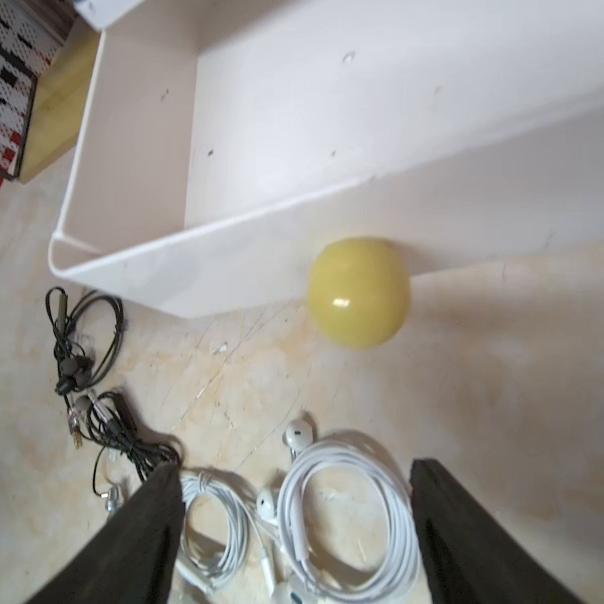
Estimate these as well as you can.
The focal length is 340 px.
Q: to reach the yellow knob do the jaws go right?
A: yes
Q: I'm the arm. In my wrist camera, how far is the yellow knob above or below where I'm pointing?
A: I'd say 50 millimeters up.
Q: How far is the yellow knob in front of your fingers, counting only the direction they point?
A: 15 millimeters or so.
